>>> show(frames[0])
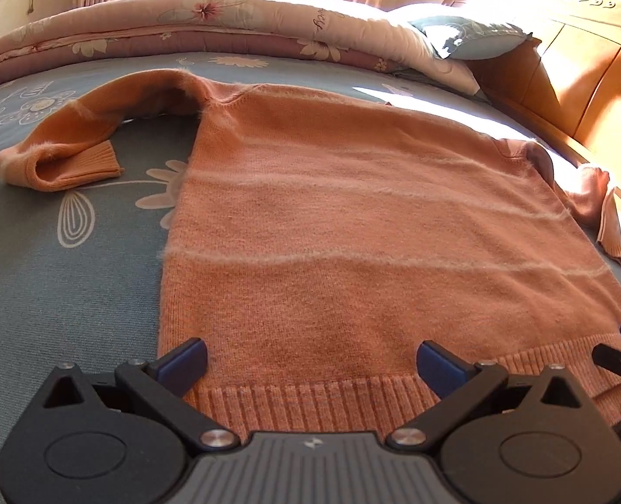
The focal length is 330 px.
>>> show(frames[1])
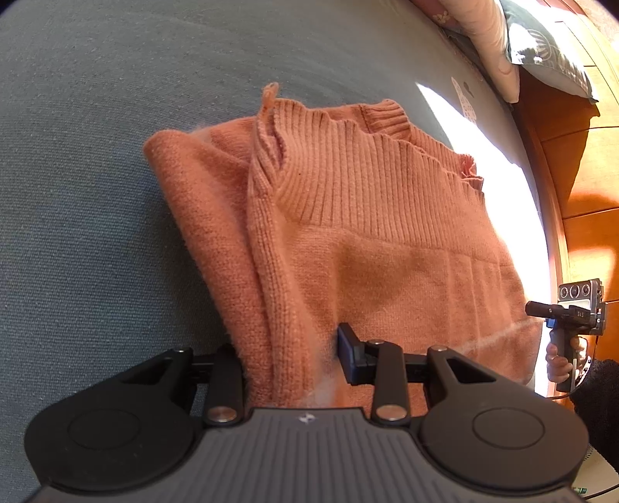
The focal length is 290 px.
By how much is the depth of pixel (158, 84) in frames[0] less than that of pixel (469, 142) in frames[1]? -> 6 cm.
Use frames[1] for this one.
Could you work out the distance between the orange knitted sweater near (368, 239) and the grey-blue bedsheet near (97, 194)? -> 14 cm.
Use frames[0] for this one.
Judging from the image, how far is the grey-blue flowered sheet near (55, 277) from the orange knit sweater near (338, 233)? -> 19 cm.
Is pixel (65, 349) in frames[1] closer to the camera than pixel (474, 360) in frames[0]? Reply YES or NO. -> YES.
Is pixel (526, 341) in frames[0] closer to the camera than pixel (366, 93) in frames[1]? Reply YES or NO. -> YES.
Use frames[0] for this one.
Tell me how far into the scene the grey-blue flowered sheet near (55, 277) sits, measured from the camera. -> 16 cm.
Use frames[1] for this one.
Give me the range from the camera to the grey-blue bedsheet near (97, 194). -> 10 cm.
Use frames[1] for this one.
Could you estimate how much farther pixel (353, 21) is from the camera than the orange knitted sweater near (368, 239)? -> 8 cm.
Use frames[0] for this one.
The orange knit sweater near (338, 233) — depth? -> 22 cm.
